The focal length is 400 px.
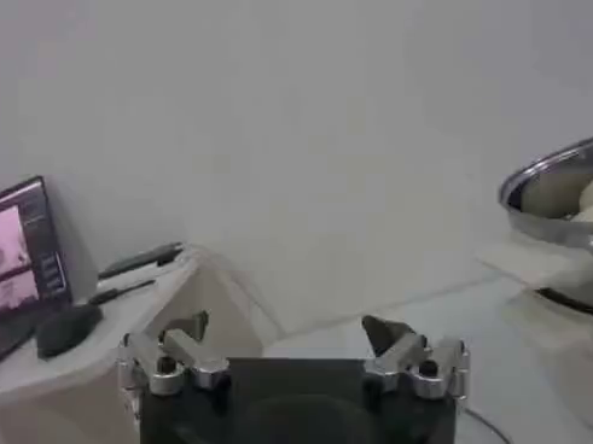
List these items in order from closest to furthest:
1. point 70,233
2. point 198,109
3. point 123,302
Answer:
point 123,302 → point 198,109 → point 70,233

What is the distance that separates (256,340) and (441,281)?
1.187 feet

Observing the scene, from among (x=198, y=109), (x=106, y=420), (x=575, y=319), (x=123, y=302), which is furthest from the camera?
(x=106, y=420)

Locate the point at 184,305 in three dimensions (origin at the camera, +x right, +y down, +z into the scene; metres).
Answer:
(-0.222, 0.165, 0.769)

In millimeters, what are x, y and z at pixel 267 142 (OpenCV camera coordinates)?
(-51, -134, 676)

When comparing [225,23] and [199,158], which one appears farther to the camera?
[199,158]

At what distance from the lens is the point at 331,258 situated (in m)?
0.720

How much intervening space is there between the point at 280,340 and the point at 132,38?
60.5 centimetres

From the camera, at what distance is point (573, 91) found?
0.601m

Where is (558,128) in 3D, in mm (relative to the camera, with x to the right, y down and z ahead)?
(388, -139, 619)

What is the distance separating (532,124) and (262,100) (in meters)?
0.414

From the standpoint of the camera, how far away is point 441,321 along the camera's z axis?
62.9 cm

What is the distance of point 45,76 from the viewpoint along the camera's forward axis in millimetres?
685

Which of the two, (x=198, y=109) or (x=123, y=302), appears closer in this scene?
(x=123, y=302)

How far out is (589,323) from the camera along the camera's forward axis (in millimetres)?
310

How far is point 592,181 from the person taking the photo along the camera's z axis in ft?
1.464

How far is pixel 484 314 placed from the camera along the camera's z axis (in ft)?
1.985

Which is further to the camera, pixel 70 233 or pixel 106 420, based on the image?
pixel 106 420

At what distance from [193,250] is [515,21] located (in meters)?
0.620

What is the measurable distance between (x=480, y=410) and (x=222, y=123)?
0.547m

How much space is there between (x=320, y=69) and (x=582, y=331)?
48.9 centimetres

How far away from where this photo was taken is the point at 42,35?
26.20 inches

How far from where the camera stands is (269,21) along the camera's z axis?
623 millimetres
